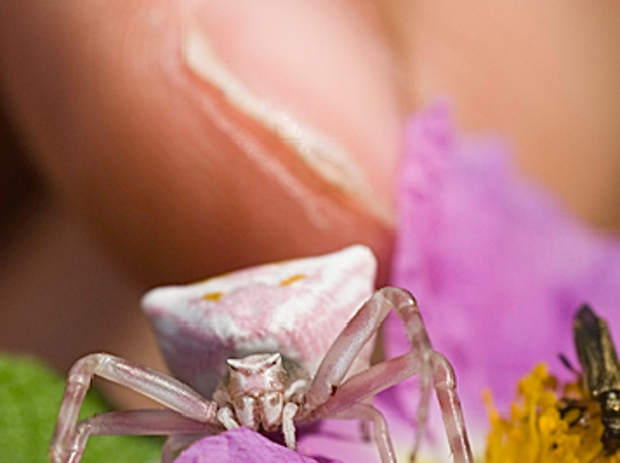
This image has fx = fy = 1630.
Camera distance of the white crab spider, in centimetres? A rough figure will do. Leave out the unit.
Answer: 6
